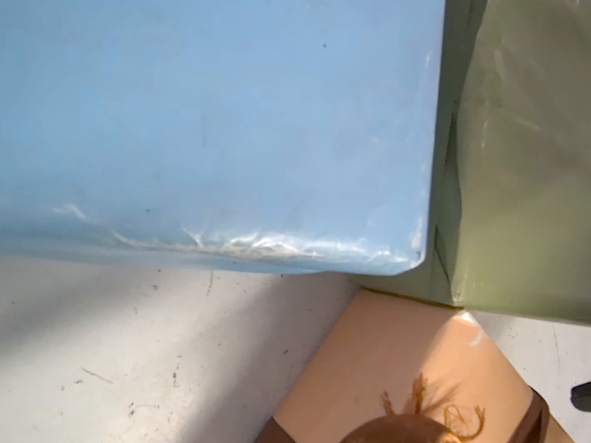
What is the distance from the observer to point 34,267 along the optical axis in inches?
5.57

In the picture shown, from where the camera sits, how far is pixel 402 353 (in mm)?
157

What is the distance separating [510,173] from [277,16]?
108 millimetres

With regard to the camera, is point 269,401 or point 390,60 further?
point 269,401

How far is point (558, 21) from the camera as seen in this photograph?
17.0 centimetres

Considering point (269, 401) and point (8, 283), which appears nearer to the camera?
point (8, 283)

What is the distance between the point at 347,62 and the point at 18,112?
0.248ft

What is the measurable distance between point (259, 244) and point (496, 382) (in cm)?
11.6

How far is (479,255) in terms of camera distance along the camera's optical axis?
156 mm

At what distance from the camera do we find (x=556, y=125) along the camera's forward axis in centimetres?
17.3

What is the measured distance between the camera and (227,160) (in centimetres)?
9.6

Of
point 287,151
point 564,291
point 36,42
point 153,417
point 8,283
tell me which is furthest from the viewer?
point 564,291

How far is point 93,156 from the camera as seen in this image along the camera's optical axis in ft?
0.270

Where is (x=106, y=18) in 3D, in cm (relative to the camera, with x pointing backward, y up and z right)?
(-8.4, 3.7, -3.8)

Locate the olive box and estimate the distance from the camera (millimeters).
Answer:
[573,149], 179 millimeters

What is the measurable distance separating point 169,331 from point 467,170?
0.417ft

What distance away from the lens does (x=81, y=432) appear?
0.147 meters

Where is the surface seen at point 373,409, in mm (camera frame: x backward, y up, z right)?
(-147, -64, 28)
